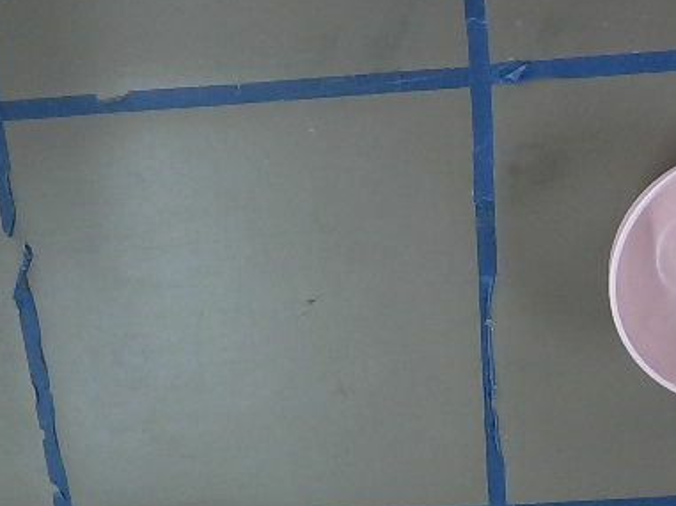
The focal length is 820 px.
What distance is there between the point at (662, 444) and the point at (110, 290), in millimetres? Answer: Just about 302 mm.
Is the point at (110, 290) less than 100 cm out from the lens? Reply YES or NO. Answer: YES
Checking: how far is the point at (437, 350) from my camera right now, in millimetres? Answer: 427 mm or so.
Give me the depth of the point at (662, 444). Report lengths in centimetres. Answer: Its depth is about 42.6 cm.
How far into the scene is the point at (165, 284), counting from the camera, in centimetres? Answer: Close to 43.5 cm.
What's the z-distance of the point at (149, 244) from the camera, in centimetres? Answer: Looks like 43.1 cm.
